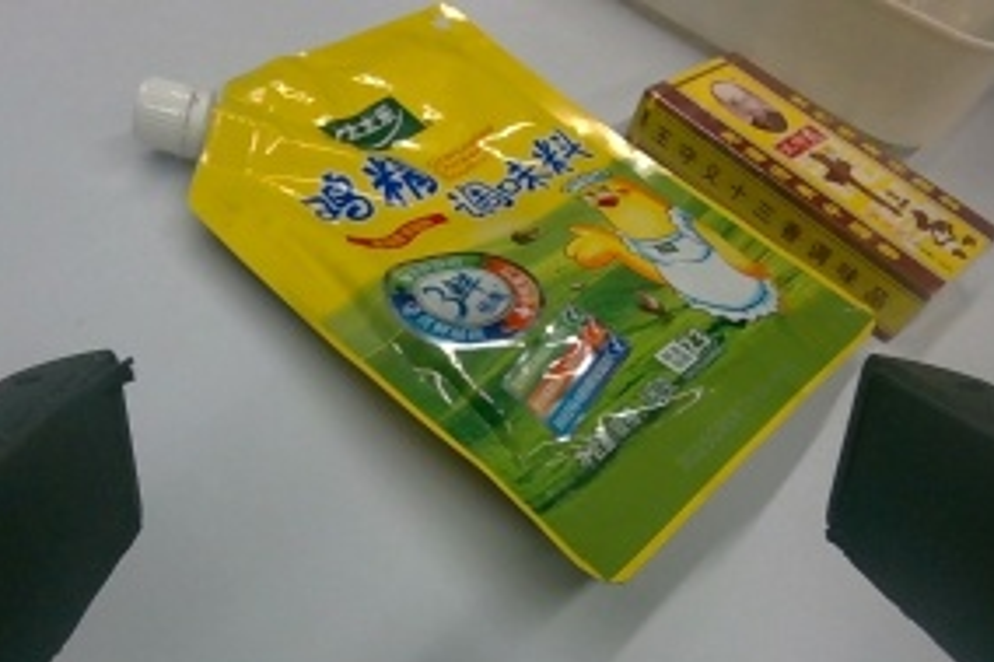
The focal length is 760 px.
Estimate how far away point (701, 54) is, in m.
0.341
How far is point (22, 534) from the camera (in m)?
0.071
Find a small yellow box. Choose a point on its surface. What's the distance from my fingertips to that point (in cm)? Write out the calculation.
Where the fingertips would meet: at (470, 387), depth ≈ 10.8 cm
Small yellow box: at (810, 183), depth ≈ 25.5 cm
Ahead = object depth - fingertip depth = 25.5 - 10.8 = 14.7 cm
Right of the fingertips ≈ 12.1 cm
Down from the fingertips ≈ -7.5 cm
Straight-line distance = sqrt(ahead^2 + right^2 + down^2) = sqrt(14.7^2 + 12.1^2 + (-7.5)^2) = 20.5 cm
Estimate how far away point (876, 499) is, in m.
0.086
